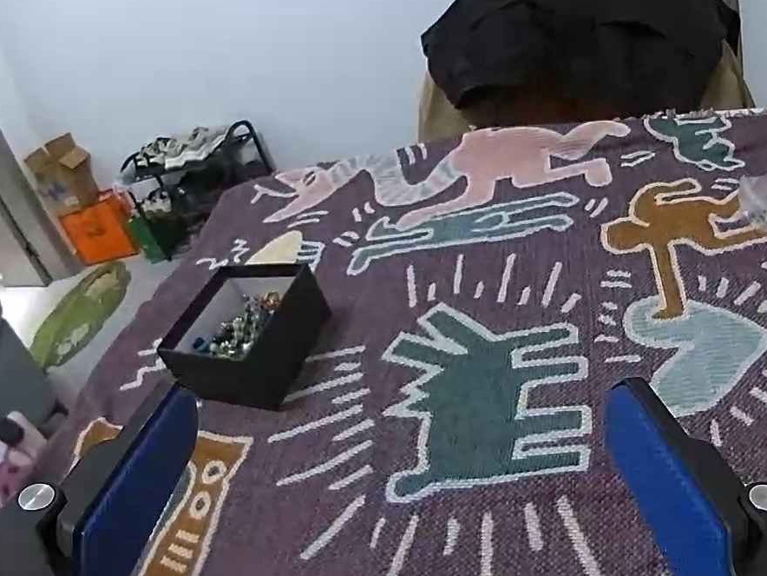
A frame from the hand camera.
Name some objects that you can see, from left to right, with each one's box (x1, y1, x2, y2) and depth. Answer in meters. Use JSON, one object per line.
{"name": "cardboard box", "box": [23, 133, 100, 215], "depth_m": 2.264}
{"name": "green rug", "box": [30, 262, 131, 371], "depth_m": 2.172}
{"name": "orange box", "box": [60, 191, 138, 265], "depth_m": 2.456}
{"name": "black open box", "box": [158, 264, 330, 411], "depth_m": 0.385}

